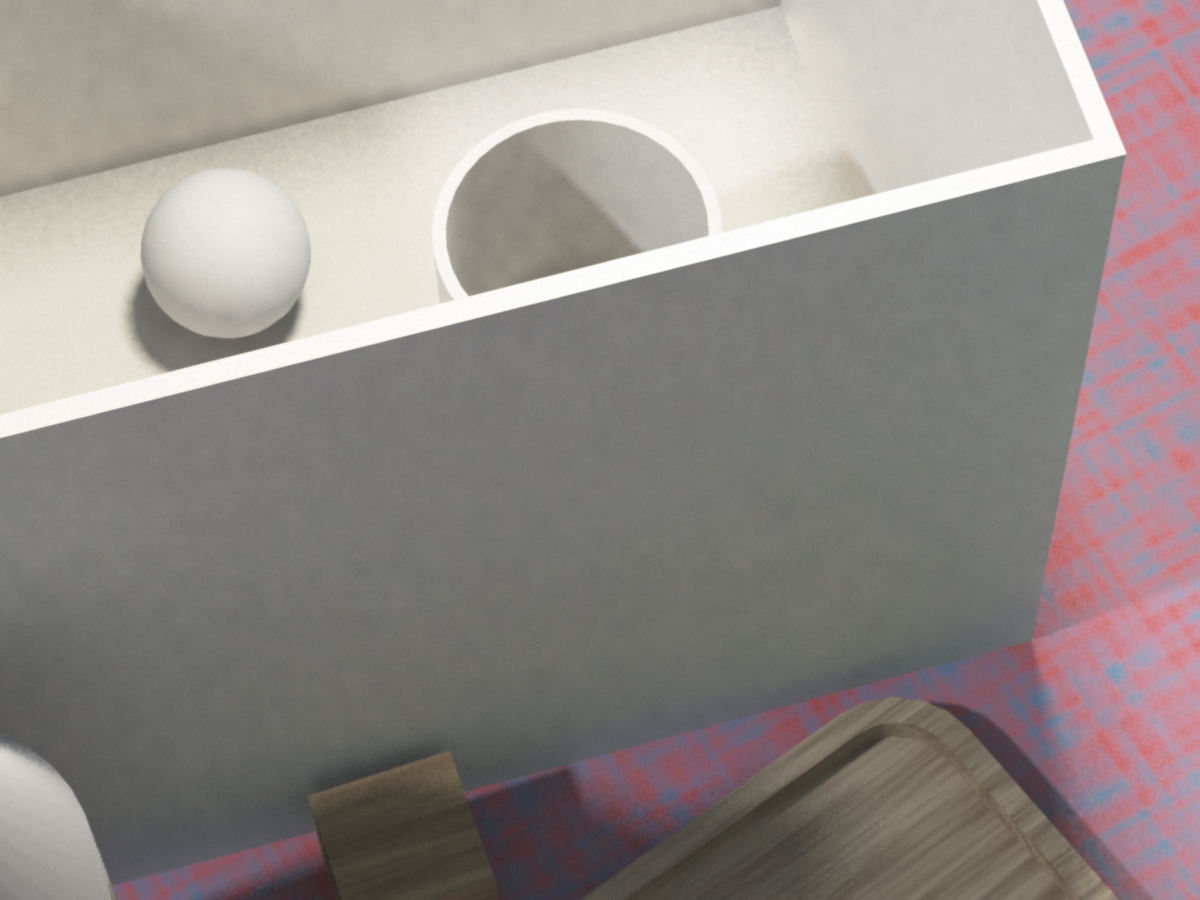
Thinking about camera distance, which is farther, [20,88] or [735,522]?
[20,88]

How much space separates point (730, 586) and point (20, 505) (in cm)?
18.6

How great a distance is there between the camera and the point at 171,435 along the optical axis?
704 millimetres

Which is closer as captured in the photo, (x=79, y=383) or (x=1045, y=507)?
(x=1045, y=507)

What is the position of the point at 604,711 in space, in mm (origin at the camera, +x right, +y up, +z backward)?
(1, -62, -872)

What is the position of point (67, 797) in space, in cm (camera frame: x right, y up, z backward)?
(-10.5, -6.9, -73.1)

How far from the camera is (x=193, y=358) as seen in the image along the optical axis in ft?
3.100

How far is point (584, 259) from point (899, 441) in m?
0.169

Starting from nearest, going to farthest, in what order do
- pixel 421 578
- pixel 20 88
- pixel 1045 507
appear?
pixel 421 578
pixel 1045 507
pixel 20 88

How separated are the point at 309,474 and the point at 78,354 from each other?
8.99 inches

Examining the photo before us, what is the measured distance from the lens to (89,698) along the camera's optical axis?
31.16 inches

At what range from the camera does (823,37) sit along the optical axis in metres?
0.946

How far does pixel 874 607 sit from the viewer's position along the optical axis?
2.831ft

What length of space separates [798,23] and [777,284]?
268 millimetres

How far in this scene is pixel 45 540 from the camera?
726 millimetres

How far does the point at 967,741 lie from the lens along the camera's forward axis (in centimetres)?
88.1

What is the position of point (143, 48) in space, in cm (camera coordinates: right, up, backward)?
(-11.5, 10.1, -93.0)

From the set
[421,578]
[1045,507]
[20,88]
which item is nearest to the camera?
[421,578]

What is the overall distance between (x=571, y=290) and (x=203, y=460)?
0.080 metres

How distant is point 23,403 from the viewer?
3.083ft

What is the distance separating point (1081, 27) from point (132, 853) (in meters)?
0.339

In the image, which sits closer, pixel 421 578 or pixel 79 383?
pixel 421 578

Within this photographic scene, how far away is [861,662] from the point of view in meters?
0.889
